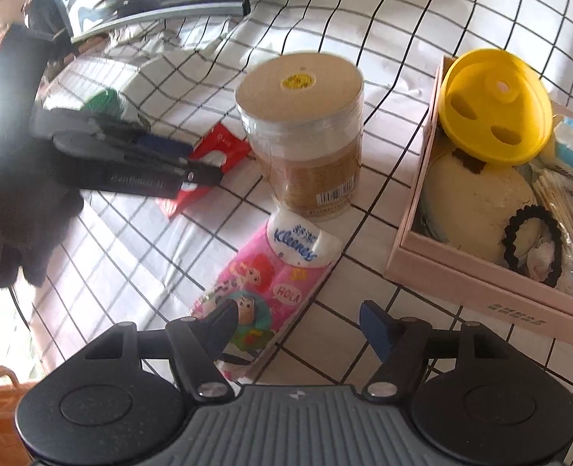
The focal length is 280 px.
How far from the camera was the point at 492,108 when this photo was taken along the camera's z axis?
15.3cm

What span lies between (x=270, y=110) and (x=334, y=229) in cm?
9.7

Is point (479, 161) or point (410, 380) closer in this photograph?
point (410, 380)

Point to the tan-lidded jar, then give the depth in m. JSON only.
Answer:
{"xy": [306, 135], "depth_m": 0.139}

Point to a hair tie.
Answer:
(533, 243)

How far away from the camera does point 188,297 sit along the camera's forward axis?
0.196m

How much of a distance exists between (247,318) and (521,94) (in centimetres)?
23.7

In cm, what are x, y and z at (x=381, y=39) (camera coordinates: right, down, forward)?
(9.6, -20.2, 24.0)

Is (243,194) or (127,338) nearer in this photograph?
(127,338)

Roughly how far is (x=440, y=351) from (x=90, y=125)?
0.253 metres

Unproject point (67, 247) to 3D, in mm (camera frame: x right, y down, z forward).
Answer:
(-240, 14, 248)

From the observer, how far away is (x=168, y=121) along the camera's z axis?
29.8 cm

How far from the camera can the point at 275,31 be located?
0.954ft

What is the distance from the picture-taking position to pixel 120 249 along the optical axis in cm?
22.8

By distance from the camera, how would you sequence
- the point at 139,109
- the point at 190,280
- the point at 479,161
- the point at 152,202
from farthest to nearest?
the point at 139,109, the point at 152,202, the point at 190,280, the point at 479,161

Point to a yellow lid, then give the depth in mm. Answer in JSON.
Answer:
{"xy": [495, 108], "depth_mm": 151}

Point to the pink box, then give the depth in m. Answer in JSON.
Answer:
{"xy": [487, 289], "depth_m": 0.118}

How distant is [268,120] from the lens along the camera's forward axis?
13.3 cm

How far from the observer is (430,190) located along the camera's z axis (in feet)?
0.518

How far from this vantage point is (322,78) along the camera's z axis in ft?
0.455

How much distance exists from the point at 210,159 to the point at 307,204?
0.103 metres

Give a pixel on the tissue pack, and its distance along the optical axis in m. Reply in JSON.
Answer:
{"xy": [271, 282], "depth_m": 0.169}
